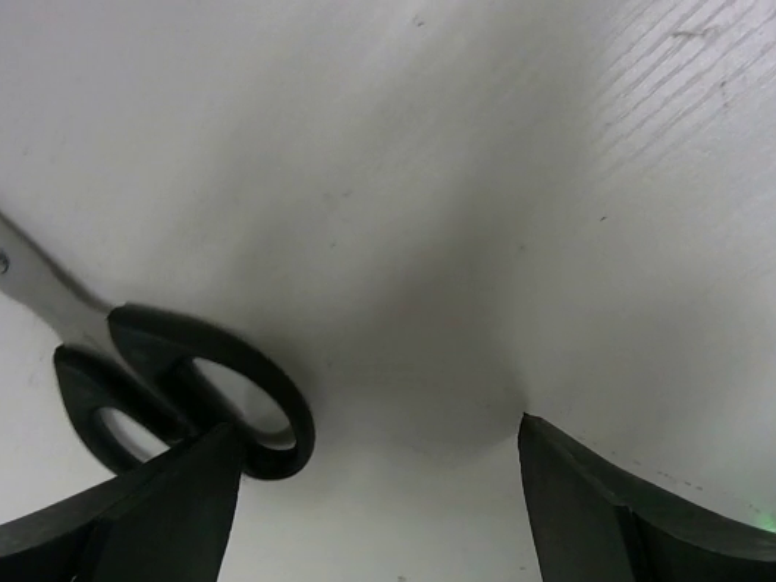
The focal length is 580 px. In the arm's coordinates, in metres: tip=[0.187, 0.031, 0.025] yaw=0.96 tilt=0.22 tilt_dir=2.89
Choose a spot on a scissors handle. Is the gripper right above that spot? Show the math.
Scissors handle: at (160, 343)
Spot straight below the gripper: (383, 407)
Offset right in the picture ≈ -0.051 m
Offset up in the picture ≈ 0.026 m
Picture right, in the arm's axes = (cos(yaw), sin(yaw)) = (cos(0.96), sin(0.96)) = (0.574, 0.819)
Picture up, in the arm's axes = (-sin(yaw), cos(yaw)) = (-0.819, 0.574)
Move = offset right * picture right + offset up * picture up = -0.051 * (0.574, 0.819) + 0.026 * (-0.819, 0.574) = (-0.051, -0.027) m
Target = tip + move = (0.187, 0.031) + (-0.051, -0.027) = (0.136, 0.004) m
Distance to move = sqrt((-0.051)^2 + (-0.027)^2) = 0.058 m
Lined up (within 0.02 m)? 0.058 >= 0.02, so no
